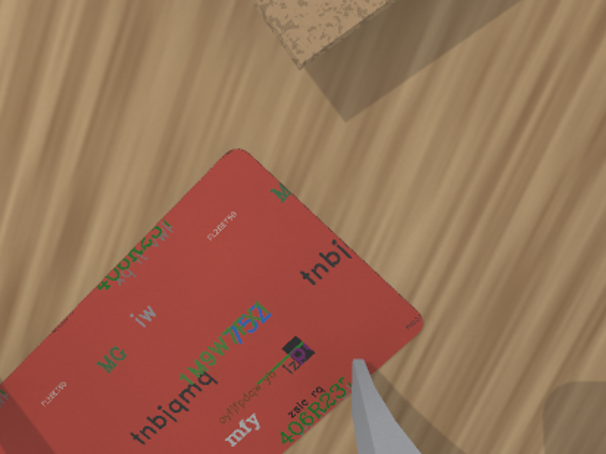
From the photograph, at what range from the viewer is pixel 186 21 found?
143 millimetres

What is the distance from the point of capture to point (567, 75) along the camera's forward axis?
149mm

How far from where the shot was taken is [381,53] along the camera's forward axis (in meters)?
0.15

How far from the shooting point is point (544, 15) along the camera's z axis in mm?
145

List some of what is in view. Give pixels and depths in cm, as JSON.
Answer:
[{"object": "card", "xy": [194, 362], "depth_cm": 16.4}]

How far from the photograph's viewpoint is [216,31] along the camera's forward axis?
5.64 inches

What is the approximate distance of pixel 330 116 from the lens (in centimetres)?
14.9

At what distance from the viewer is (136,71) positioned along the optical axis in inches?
5.71
